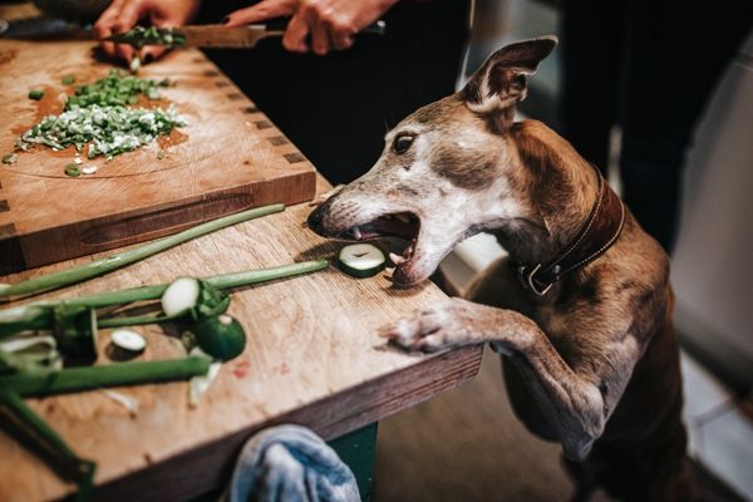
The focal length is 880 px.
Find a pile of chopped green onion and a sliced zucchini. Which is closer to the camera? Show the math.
Pile of chopped green onion: pixel (106, 118), depth: about 81.0 cm
Sliced zucchini: pixel (362, 260), depth: about 71.3 cm
Comparison: 71.3 < 81.0
Closer to the camera: sliced zucchini
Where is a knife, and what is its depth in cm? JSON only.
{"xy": [213, 34], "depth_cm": 92.0}
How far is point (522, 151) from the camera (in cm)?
71.4
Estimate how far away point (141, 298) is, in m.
0.655
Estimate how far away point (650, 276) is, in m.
0.750
